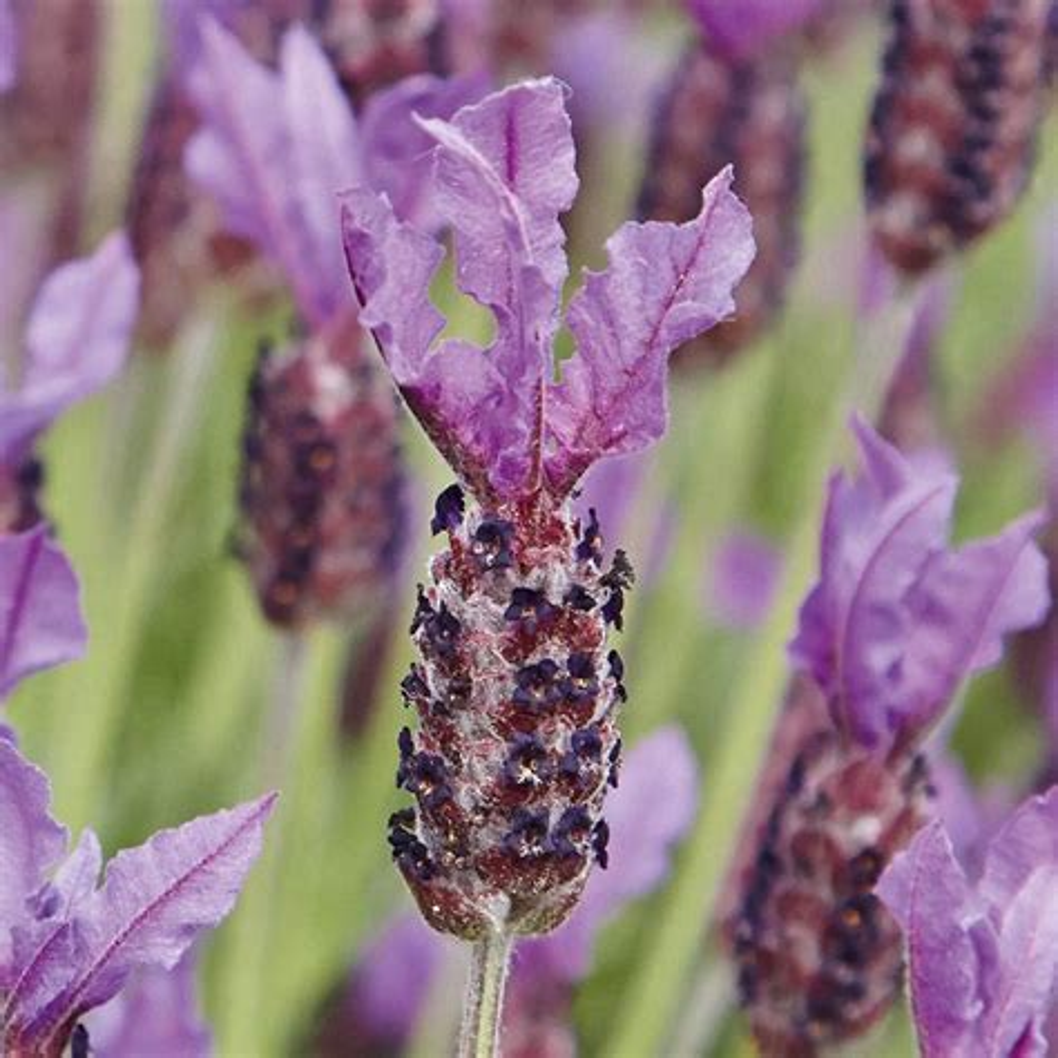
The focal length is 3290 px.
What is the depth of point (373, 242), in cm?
18.1
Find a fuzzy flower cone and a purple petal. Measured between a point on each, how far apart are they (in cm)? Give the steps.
Fuzzy flower cone: at (512, 503), depth ~ 18.8 cm
Purple petal: at (512, 255), depth ~ 18.4 cm
Offset across the image ~ 1.4 cm
Depth offset = 18.8 - 18.4 = 0.4 cm
Straight-line distance = sqrt(offset across the image**2 + depth offset**2) = sqrt(1.4**2 + 0.4**2) = 1.5 cm
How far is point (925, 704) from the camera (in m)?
0.235
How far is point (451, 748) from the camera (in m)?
0.188
